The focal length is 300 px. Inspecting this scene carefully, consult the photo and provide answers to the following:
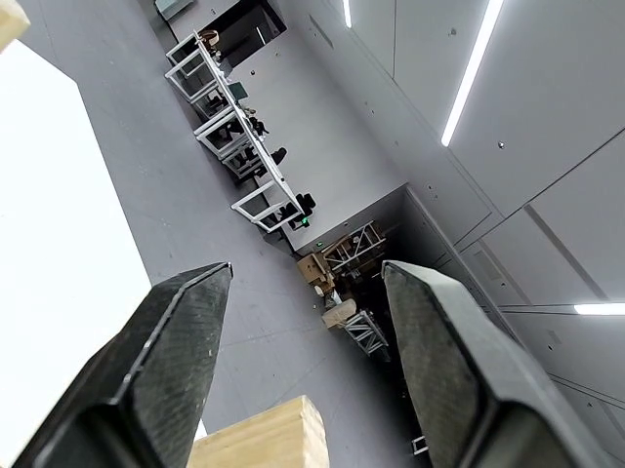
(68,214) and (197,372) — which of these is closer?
(197,372)

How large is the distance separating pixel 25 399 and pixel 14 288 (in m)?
0.10

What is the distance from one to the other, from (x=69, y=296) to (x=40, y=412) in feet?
0.41

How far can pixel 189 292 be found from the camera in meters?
0.07

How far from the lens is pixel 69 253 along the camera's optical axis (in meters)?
0.35

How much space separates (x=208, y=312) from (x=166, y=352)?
0.076 feet

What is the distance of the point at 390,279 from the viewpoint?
94 mm

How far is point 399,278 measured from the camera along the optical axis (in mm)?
85

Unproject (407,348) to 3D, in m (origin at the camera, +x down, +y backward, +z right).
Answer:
(0.026, -0.081, 0.027)

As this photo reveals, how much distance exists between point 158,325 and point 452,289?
0.07 m

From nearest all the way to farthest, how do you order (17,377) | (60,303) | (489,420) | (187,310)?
(489,420)
(187,310)
(17,377)
(60,303)

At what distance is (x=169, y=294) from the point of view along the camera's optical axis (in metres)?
0.07

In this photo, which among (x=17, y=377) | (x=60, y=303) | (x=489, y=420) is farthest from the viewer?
(x=60, y=303)

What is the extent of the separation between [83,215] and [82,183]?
65 millimetres

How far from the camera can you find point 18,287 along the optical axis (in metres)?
0.28

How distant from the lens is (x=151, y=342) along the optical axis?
59 millimetres

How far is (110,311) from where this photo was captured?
1.169 feet

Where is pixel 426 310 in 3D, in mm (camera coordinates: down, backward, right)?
(13, -68, 27)

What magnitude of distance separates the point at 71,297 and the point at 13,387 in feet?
0.36

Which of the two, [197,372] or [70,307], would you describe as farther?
[70,307]

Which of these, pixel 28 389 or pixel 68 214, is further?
pixel 68 214

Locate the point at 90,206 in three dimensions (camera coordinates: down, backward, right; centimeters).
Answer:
(-6.7, -42.4, -31.2)

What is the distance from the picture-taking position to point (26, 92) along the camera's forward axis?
431 mm
